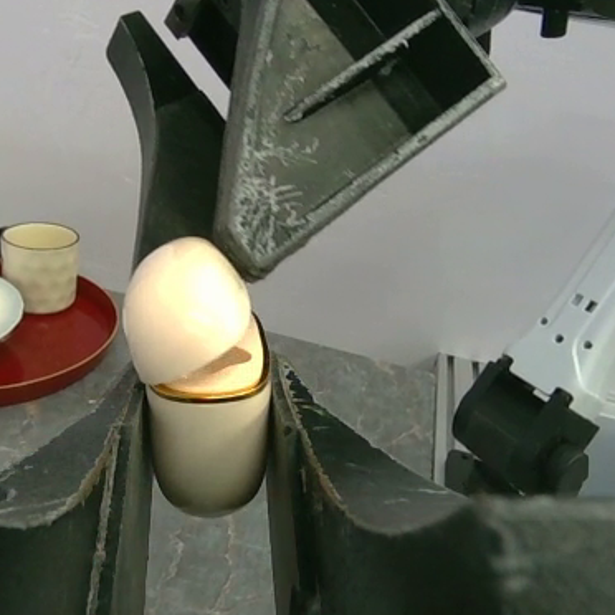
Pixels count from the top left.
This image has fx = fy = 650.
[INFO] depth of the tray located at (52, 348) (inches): 27.5
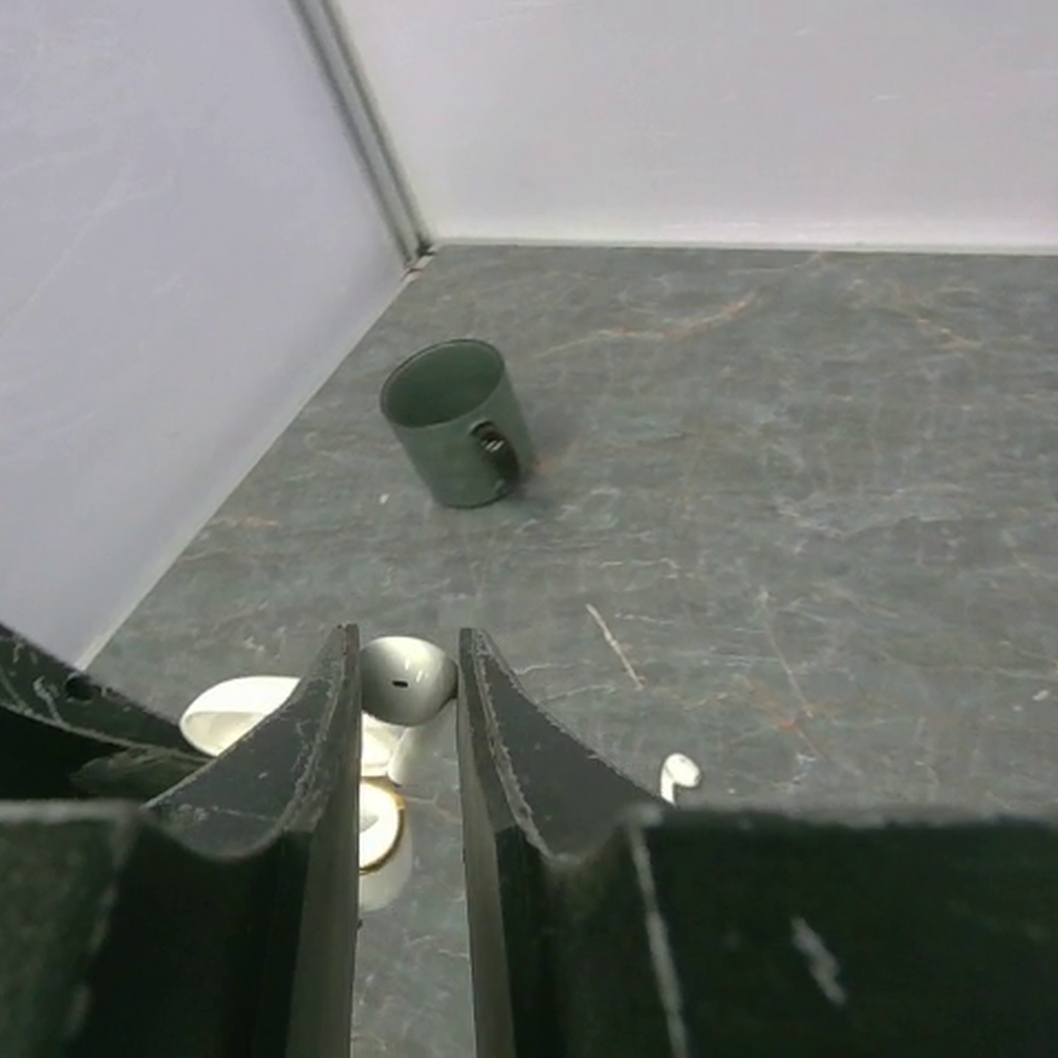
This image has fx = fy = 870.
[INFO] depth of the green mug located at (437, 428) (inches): 22.1
